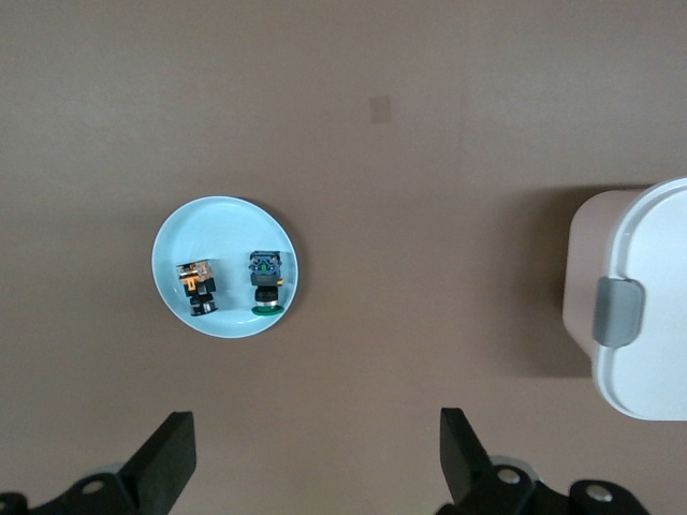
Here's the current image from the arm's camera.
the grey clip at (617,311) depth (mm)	372
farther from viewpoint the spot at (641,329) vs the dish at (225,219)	dish at (225,219)
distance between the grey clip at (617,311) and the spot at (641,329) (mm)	30
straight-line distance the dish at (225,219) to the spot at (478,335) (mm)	359
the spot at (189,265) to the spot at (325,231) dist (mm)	172
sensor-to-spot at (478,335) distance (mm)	549
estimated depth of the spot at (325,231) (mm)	523
